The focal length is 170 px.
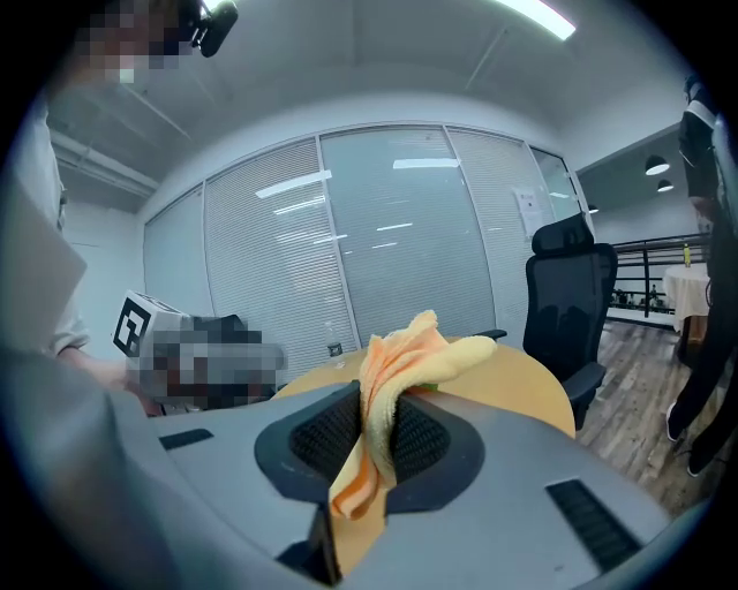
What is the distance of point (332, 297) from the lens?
1.185 meters

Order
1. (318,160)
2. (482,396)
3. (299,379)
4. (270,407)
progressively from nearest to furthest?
(270,407), (482,396), (299,379), (318,160)

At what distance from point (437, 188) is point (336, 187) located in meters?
0.788

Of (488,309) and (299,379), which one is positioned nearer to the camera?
(299,379)

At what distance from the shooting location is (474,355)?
0.088 meters

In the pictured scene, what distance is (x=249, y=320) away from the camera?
3.808ft

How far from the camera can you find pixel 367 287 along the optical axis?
1.198 metres

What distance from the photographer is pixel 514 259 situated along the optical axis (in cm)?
126.6

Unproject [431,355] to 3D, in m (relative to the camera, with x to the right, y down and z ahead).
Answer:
(0.035, 0.035, 0.094)

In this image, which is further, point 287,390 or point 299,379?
point 299,379

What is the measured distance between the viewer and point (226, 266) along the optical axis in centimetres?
114.5

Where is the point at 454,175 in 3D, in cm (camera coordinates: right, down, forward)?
(69.8, -99.7, 120.7)

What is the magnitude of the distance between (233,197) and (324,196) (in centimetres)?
82.5

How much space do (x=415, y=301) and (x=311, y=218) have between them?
95.9 cm

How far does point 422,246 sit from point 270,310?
3.957ft

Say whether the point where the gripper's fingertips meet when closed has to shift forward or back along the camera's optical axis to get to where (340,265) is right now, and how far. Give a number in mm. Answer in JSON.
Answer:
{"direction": "forward", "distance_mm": 1075}

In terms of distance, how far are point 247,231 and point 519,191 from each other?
2.471m

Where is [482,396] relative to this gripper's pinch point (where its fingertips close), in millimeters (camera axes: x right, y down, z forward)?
(321, 237, 295)

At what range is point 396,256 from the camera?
1203 mm

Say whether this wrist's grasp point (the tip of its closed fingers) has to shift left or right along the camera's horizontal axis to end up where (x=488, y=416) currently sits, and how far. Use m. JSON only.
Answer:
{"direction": "right", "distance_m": 0.054}

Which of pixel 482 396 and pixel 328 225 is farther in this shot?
pixel 328 225

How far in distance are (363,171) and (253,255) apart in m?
1.058

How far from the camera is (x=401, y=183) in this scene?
1188 mm

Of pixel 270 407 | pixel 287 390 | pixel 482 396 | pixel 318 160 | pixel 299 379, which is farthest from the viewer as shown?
pixel 318 160

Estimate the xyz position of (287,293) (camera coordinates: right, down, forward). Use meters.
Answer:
(-0.595, -0.010, 1.169)

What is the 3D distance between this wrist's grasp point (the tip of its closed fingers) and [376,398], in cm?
1.8

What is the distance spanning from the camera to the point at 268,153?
1.128 metres
